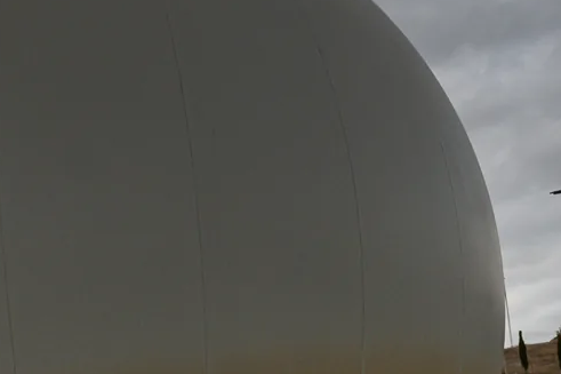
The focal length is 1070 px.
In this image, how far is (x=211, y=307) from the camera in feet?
31.7

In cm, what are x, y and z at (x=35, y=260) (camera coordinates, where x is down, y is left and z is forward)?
(64, 215, 943)

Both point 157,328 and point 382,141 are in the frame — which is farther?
point 382,141

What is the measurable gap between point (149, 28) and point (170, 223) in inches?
80.3

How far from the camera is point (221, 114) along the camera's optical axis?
1030cm

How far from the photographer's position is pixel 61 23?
10.4 metres

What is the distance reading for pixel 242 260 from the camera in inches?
389

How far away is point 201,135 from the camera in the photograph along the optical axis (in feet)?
33.2

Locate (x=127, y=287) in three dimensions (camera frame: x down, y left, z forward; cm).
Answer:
(89, 136, 950)

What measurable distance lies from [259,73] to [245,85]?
0.25 meters

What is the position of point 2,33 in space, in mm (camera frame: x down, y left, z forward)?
(-1433, 2612, 10269)

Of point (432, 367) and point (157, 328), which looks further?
point (432, 367)

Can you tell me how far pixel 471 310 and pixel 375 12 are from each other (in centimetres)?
380

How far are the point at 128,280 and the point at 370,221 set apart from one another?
2.62m

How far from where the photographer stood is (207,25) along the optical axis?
35.4 feet

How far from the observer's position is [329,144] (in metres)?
10.8

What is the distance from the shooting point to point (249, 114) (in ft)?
34.3

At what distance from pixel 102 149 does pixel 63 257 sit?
41.9 inches

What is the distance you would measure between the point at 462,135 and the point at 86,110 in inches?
213

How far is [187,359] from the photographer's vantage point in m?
9.54
